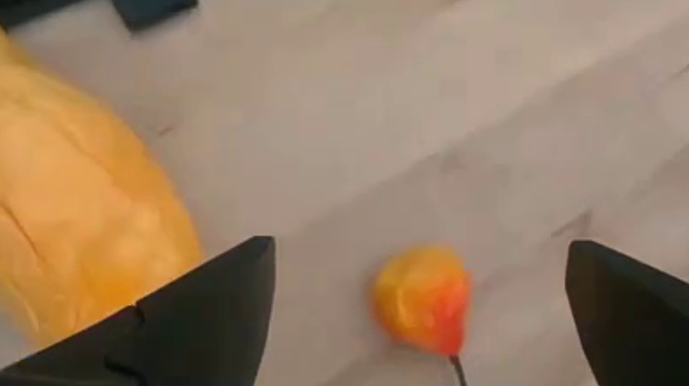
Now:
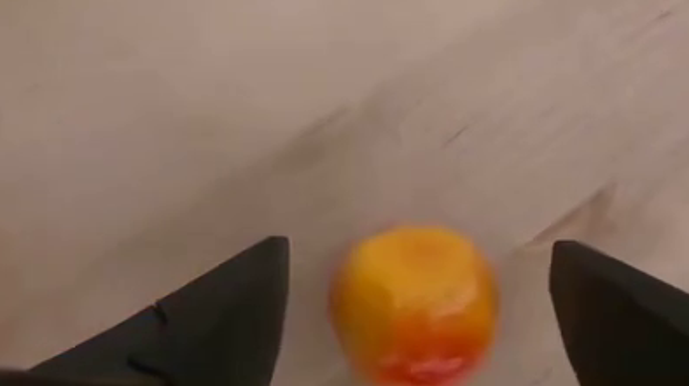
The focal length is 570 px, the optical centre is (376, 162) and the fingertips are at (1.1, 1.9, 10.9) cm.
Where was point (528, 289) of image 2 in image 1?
[543, 270]
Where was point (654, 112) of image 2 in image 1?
[618, 166]
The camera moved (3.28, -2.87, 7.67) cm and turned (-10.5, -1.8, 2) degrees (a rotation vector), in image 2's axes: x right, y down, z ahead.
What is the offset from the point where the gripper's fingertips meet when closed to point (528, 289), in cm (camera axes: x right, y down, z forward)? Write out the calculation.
In image 1: (543, 270)
Lens distortion: small
Without the rotation = (543, 270) rotated by (10.5, 1.8, -2) degrees = (562, 159)
Shift in y = 159 - 289 = -130 px
Pixels from centre = 159 - 162 = -3 px
Depth = (focal length × move down - pixels from centre × move ahead) / shift = (570 × (-2.87) - (-3) × 7.67) / (-130) = (-1635.9 - (-23.01)) / (-130) = -1612.89 / (-130) = 12.4 cm
Right of the camera = (x - centre x) × depth / focal length = (528 - 376) × 12.4 / 570 = 3.3 cm
Down from the camera = (y - centre y) × depth / focal length = (289 - 162) × 12.4 / 570 = 2.8 cm
Offset = (right, down, depth) - fingertips = (3.3, 2.8, 12.4) - (1.1, 1.9, 10.9) = (2.2, 0.9, 1.5) cm
Between the fingers? maybe
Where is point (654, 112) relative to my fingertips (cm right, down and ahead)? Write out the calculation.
In image 1: (618, 166)
Lens distortion: small
Without the rotation = (618, 166) rotated by (10.5, 1.8, -2) degrees = (642, 51)
Shift in y = 51 - 112 = -61 px
Pixels from centre = 51 - 162 = -111 px
Depth = (focal length × move down - pixels from centre × move ahead) / shift = (570 × (-2.87) - (-111) × 7.67) / (-61) = (-1635.9 - (-851.37)) / (-61) = -784.53 / (-61) = 12.9 cm
Right of the camera = (x - centre x) × depth / focal length = (654 - 376) × 12.9 / 570 = 6.3 cm
Down from the camera = (y - centre y) × depth / focal length = (112 - 162) × 12.9 / 570 = -1.1 cm
Offset = (right, down, depth) - fingertips = (6.3, -1.1, 12.9) - (1.1, 1.9, 10.9) = (5.2, -3.0, 2.0) cm
Between the fingers? no
